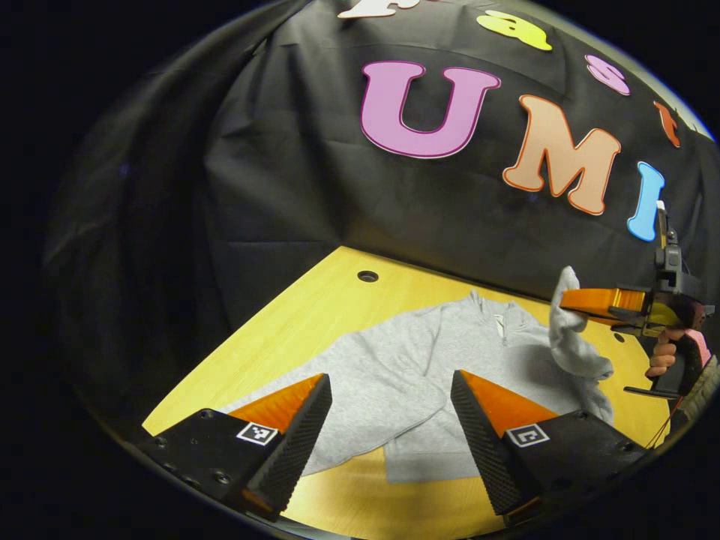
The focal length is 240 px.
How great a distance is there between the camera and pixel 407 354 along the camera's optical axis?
1.207ft

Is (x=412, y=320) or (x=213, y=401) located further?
(x=412, y=320)

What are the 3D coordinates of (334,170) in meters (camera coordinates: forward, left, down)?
(0.572, 0.072, -0.290)

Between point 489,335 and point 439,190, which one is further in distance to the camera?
point 439,190

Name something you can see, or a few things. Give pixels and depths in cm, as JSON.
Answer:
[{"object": "grey sweatshirt", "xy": [456, 360], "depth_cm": 36.1}, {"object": "black cloth wall", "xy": [304, 179], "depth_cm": 60.0}, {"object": "yellow wooden table", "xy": [304, 316], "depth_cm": 44.5}]

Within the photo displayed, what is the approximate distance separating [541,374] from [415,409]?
26.3 centimetres

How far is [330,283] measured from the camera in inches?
21.91

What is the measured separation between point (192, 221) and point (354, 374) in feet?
2.133

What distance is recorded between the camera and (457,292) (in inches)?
22.05

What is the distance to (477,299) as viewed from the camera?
0.517 metres

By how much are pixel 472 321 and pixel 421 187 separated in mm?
363

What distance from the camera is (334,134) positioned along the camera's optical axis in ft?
1.697

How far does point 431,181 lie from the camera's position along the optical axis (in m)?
0.504

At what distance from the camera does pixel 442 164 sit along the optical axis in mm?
472

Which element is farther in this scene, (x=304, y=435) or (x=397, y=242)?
(x=397, y=242)

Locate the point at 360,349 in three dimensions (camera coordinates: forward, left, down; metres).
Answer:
(0.361, 0.002, 0.143)

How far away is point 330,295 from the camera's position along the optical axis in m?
0.516

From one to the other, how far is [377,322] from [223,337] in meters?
0.676
